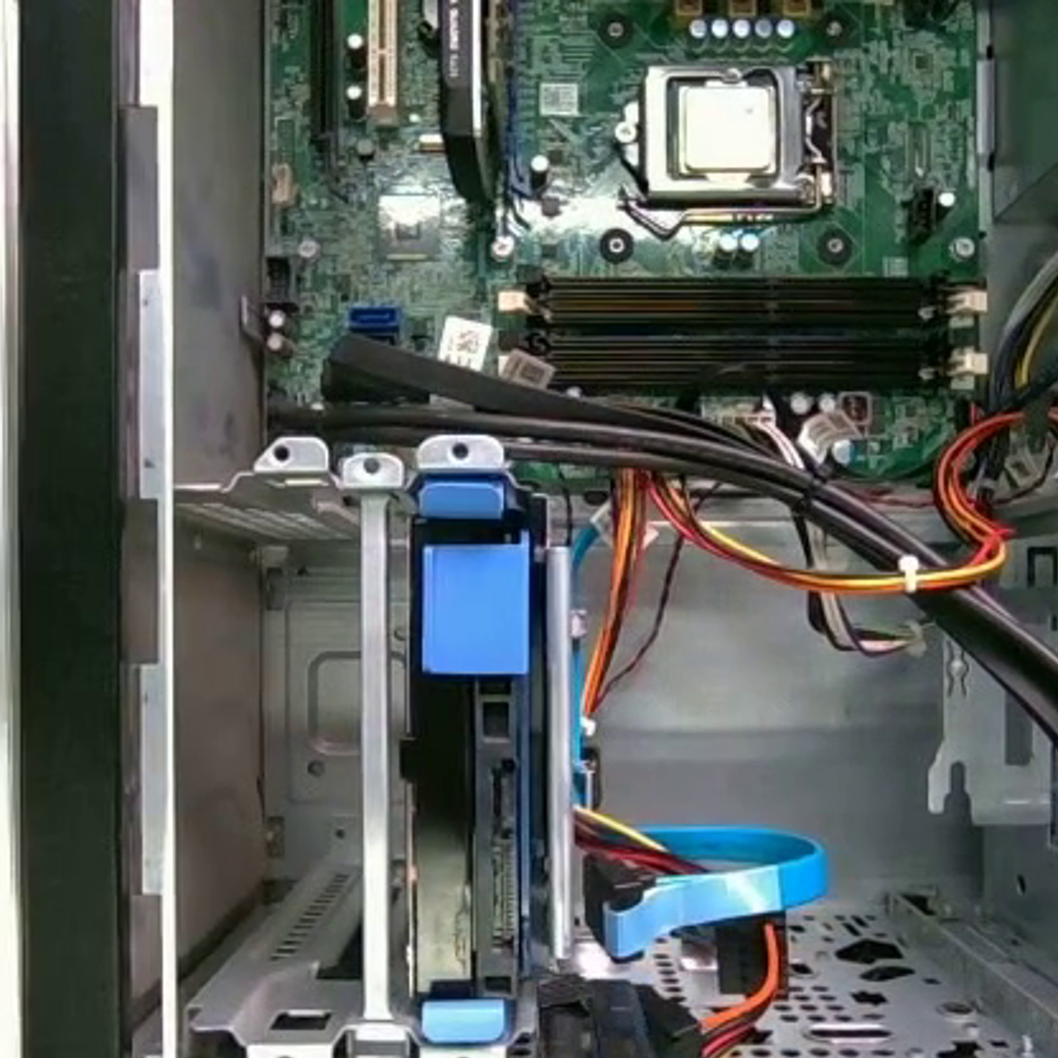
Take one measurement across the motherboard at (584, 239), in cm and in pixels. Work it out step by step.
Real size ~ 24.2 cm
Edges: (268, 239), (980, 239)
Apparent size = 980 - 268 = 712 px
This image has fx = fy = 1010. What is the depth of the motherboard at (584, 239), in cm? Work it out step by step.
Depth = focal length * real size / apparent size = 1010 * 24.2 / 712 = 34.3 cm
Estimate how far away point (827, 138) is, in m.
0.340
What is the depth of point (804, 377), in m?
0.335
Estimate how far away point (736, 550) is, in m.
0.272
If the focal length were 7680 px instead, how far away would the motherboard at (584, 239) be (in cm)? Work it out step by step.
Depth = focal length * real size / apparent size = 7680 * 24.2 / 712 = 261.0 cm
